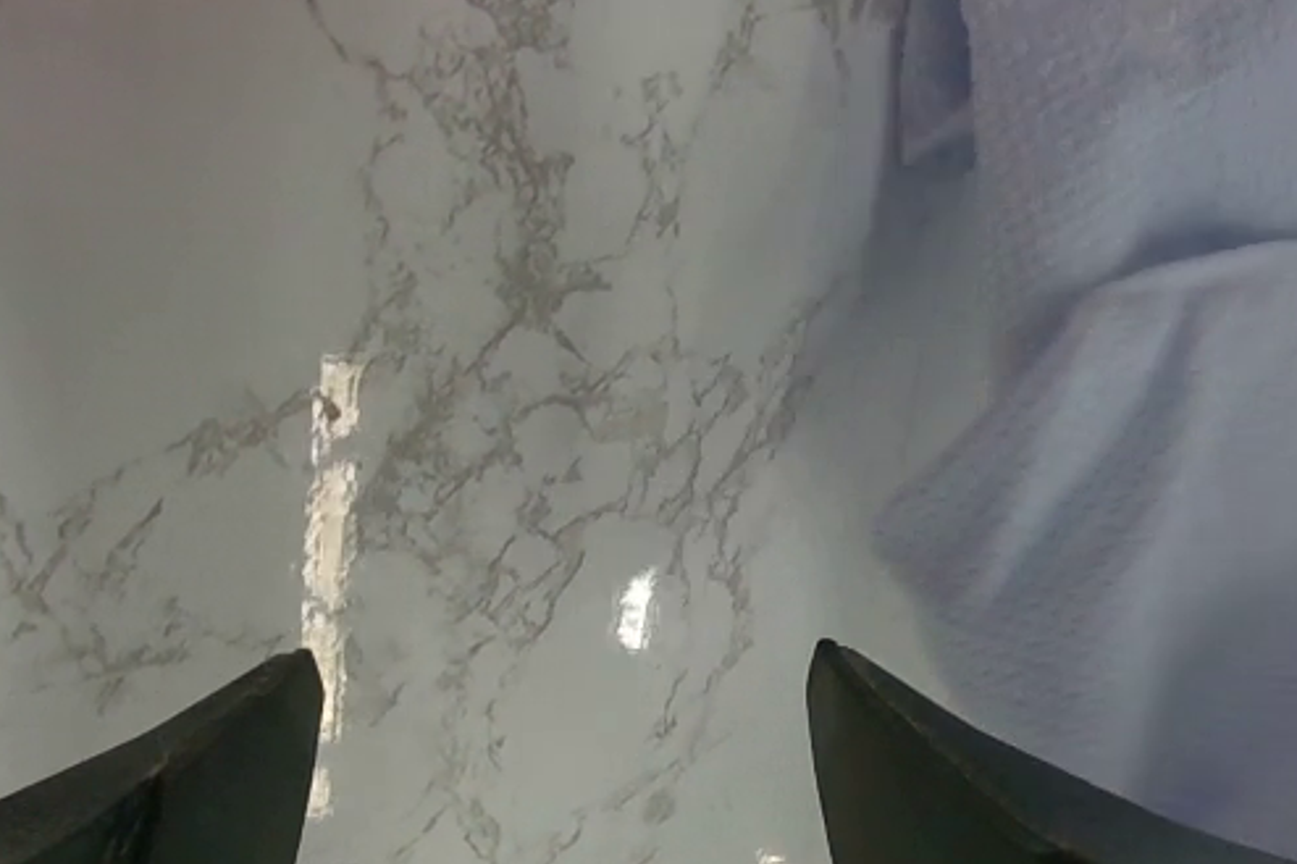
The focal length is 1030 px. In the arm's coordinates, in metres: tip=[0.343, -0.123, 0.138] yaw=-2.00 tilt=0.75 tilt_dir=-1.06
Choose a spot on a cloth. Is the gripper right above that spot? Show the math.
Cloth: at (1146, 558)
Where the gripper would land: (314, 491)
Offset right in the image ~ 0.172 m
Offset up in the image ~ -0.014 m
Image right, in the arm's axes = (cos(yaw), sin(yaw)) = (cos(-2.00), sin(-2.00)) = (-0.416, -0.909)
Image up, in the arm's axes = (-sin(yaw), cos(yaw)) = (0.909, -0.416)
Move = offset right * image right + offset up * image up = 0.172 * (-0.416, -0.909) + (-0.014) * (0.909, -0.416) = (-0.084, -0.151) m
Goal = tip + move = (0.343, -0.123) + (-0.084, -0.151) = (0.259, -0.274) m
Distance to move = sqrt((-0.084)**2 + (-0.151)**2) = 0.173 m
Lined up (within 0.02 m)? 0.173 >= 0.02, so no
